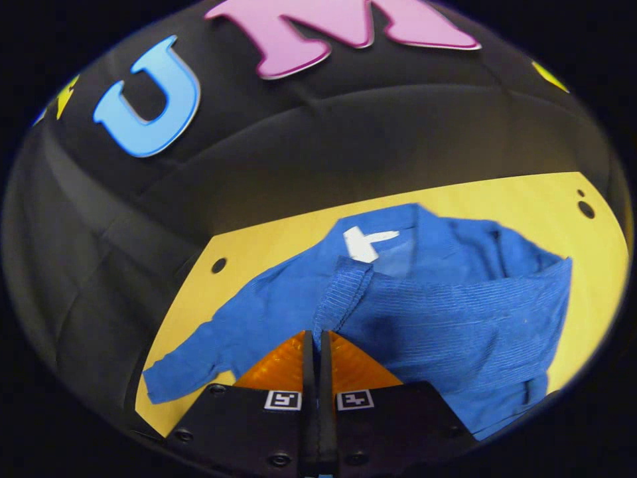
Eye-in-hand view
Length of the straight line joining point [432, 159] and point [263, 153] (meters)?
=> 0.323 m.
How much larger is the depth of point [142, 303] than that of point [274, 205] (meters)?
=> 0.177 m.
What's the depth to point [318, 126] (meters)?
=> 0.328 m.
